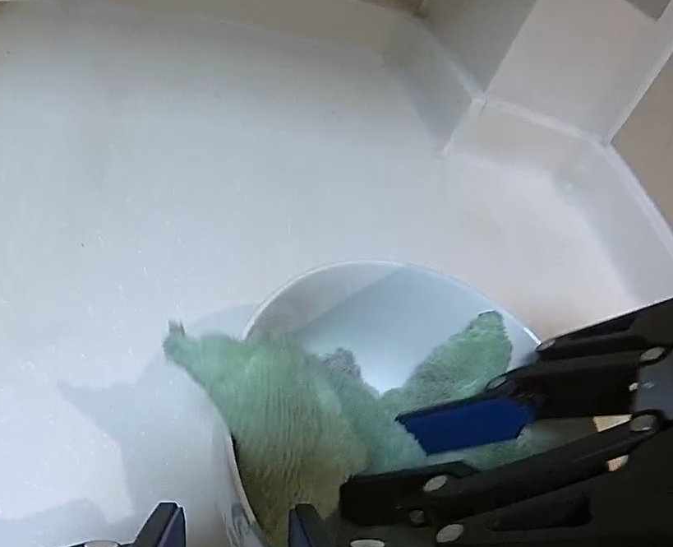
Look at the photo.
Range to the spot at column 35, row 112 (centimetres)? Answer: 35.5 cm
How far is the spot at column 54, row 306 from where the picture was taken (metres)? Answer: 0.268 m
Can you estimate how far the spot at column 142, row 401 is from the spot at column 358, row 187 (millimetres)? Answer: 225 mm
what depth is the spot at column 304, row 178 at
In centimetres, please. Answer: 40.5 cm
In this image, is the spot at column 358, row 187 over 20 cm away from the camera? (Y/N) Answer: Y
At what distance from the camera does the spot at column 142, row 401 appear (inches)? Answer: 10.0 in
